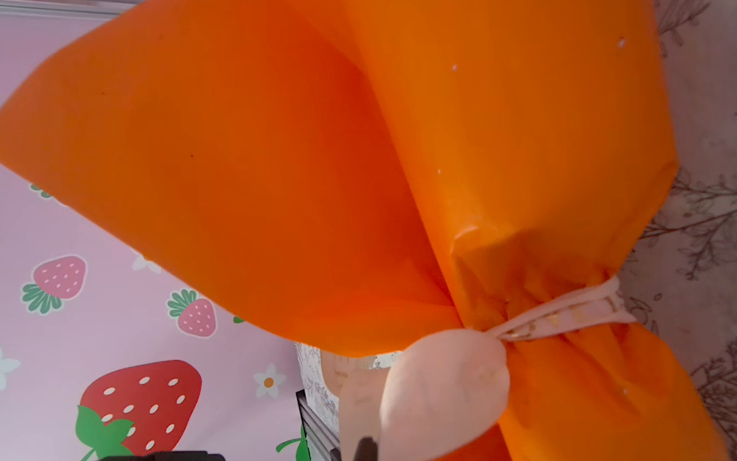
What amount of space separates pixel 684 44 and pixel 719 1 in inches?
0.41

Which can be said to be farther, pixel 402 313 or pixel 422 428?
pixel 402 313

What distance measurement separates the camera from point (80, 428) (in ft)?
1.917

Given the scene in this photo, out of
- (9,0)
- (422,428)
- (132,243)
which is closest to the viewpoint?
(422,428)

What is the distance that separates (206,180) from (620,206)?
122mm

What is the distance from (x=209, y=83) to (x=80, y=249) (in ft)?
2.124

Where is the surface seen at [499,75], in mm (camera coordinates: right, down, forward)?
(34, -37, 93)

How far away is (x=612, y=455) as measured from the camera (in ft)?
0.263

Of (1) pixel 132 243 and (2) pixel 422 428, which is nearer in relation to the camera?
(2) pixel 422 428

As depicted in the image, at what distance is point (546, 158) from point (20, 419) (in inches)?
31.58

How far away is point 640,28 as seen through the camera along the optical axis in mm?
91

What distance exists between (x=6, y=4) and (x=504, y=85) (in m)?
0.843

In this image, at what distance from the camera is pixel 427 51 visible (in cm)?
9.8

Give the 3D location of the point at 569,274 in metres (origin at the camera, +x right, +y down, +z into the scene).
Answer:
(0.059, 0.012, 0.104)

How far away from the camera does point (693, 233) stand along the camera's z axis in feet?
0.353

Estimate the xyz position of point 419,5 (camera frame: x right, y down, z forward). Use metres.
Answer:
(0.014, -0.054, 0.097)

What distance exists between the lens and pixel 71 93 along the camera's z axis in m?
0.111

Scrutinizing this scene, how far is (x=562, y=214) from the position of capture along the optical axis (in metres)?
0.094

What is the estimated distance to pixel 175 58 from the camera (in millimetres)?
127

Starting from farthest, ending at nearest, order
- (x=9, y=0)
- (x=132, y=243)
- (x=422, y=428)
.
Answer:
(x=9, y=0) → (x=132, y=243) → (x=422, y=428)

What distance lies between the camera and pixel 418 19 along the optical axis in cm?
9.7

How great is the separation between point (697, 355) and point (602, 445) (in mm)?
59
